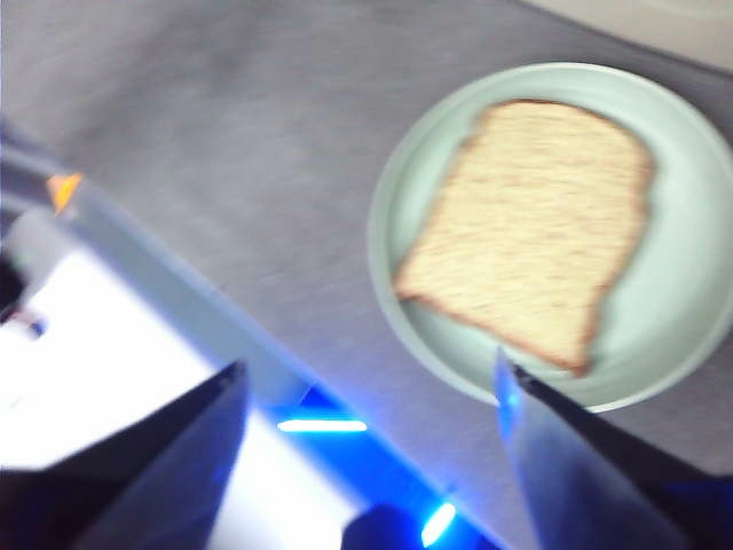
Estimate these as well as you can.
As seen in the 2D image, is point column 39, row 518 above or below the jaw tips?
Point column 39, row 518 appears below the jaw tips in the 2D image.

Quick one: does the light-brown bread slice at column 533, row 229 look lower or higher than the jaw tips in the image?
In the image, the light-brown bread slice at column 533, row 229 appears higher than the jaw tips.

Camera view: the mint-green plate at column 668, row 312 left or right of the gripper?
Right, that's it.

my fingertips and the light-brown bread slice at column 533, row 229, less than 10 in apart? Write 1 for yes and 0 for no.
1

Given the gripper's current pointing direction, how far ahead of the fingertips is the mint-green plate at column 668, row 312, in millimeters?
Something like 137 mm.

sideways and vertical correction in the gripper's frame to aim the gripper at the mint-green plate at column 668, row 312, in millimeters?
It's 157 mm right and 48 mm down in the gripper's frame.

